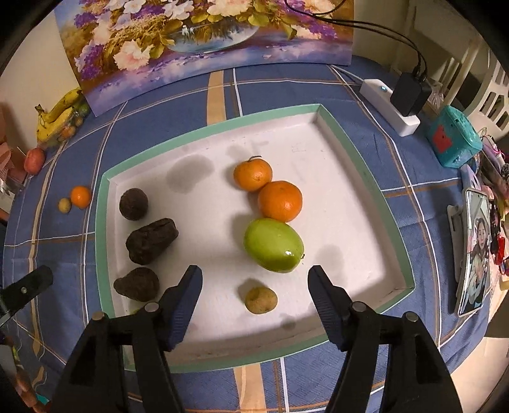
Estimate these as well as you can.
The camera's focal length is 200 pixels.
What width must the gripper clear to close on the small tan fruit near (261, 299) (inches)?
1.0
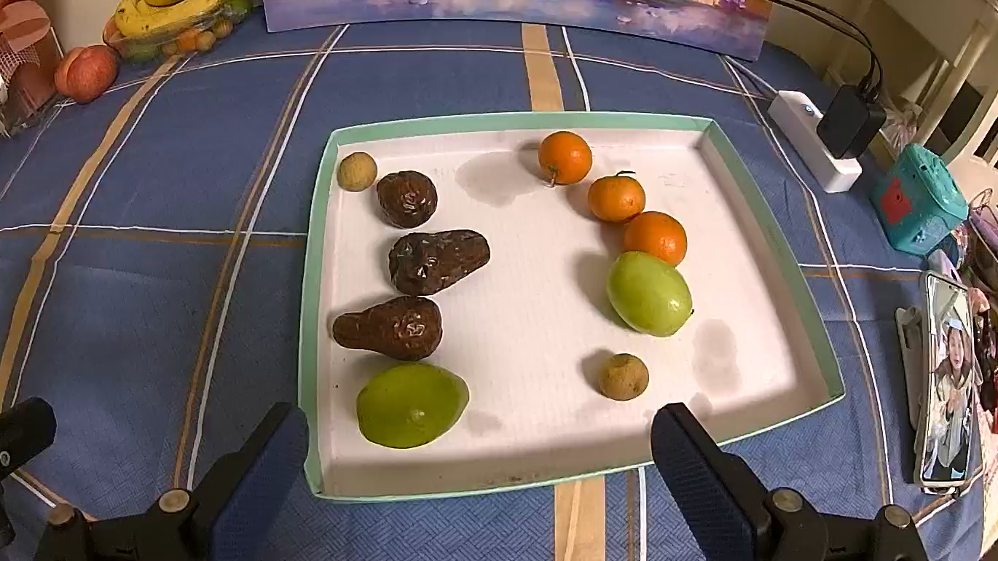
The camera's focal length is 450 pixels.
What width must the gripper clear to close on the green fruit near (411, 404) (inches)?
2.0
